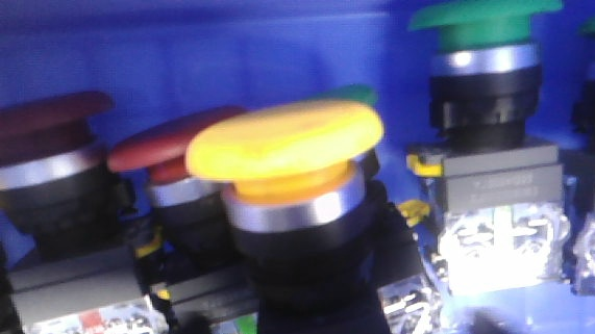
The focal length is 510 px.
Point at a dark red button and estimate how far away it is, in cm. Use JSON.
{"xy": [45, 127], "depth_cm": 11.2}
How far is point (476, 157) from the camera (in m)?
0.121
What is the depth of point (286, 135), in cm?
9.3
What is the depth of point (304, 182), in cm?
9.7
